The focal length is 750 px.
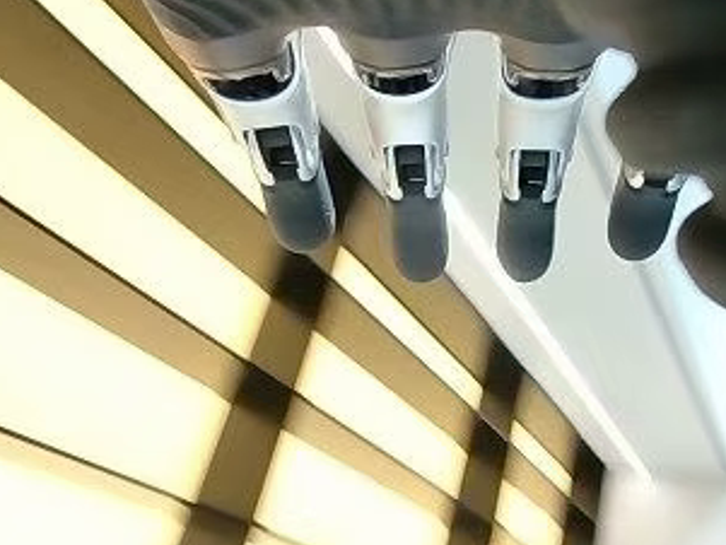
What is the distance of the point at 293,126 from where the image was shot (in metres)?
0.15

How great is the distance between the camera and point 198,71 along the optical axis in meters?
0.12

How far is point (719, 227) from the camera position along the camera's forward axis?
0.07 m

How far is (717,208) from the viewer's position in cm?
6.6

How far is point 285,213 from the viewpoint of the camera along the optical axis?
0.569 ft

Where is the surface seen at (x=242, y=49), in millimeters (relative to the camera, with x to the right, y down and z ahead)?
(-16, -29, 110)

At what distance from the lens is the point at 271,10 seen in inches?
3.94

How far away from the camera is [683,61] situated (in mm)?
62

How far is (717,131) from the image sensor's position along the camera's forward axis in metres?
0.06

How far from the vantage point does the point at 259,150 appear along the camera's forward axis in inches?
6.23
